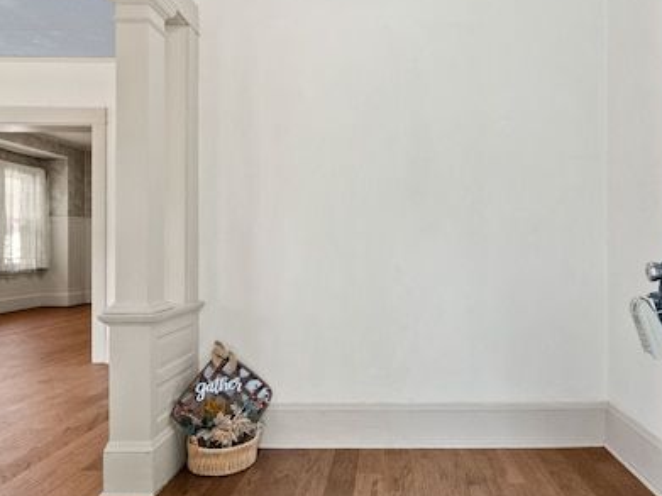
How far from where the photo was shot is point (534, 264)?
2341 mm

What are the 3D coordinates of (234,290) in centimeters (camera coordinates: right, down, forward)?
(-43, 20, 252)

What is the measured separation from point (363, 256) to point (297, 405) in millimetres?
741

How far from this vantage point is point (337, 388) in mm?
2452

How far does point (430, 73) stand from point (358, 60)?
0.34m

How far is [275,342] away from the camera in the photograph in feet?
8.20

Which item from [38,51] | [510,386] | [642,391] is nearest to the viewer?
[642,391]

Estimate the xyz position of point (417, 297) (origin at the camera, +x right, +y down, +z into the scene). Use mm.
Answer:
(404, 227, 2414)

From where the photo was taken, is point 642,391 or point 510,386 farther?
point 510,386

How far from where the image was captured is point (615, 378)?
2.20m

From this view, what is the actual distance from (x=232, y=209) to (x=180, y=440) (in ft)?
3.33

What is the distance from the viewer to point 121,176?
84.3 inches

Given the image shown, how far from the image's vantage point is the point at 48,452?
2.56 meters

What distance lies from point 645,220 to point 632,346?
0.52 metres

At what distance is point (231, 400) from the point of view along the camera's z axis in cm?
235

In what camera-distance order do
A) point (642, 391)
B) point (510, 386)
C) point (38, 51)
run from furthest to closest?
point (38, 51)
point (510, 386)
point (642, 391)

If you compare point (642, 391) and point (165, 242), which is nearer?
point (642, 391)

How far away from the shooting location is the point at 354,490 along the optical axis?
199 centimetres

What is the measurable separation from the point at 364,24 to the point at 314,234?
39.1 inches

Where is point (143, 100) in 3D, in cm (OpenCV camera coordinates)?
(-69, -55, 212)

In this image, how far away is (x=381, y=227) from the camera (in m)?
2.43

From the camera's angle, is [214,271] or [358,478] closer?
[358,478]

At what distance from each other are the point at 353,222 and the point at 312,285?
0.34 m
